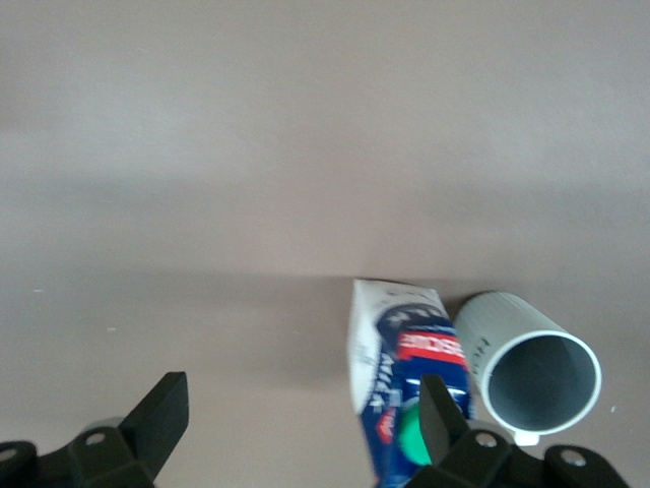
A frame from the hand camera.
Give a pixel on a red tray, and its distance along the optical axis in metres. I can't tell, because I don't see any red tray.
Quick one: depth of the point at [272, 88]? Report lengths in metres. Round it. Its depth is about 0.34 metres.
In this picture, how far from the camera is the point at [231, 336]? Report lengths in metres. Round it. Estimated at 0.39 metres.
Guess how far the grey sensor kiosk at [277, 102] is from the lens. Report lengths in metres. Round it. I don't see any grey sensor kiosk in this image.
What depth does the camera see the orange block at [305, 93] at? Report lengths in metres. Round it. This image doesn't seem to have an orange block in it.
